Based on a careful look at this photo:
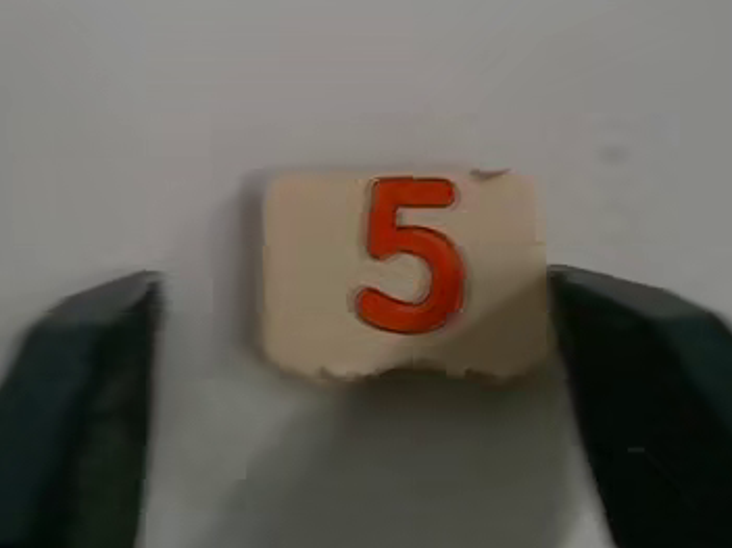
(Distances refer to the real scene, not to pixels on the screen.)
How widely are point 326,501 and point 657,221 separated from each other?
0.189ft

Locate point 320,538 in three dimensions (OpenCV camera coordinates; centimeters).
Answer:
(-0.5, 3.0, 9.5)

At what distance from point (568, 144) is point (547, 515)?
0.050 m

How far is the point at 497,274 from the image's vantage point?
106 mm

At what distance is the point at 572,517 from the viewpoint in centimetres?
9.9

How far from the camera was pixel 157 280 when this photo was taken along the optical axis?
101 mm

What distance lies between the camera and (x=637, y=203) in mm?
115

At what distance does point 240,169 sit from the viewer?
0.109 meters

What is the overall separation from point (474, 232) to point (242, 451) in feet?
0.130

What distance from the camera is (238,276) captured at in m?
0.104

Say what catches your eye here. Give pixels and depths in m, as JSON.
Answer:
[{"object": "loose number tile", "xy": [403, 271], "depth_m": 0.104}]

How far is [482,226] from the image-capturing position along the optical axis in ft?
0.352

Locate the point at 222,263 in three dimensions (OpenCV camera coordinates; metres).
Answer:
(-0.019, -0.001, 0.105)

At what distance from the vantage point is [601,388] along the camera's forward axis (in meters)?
0.085
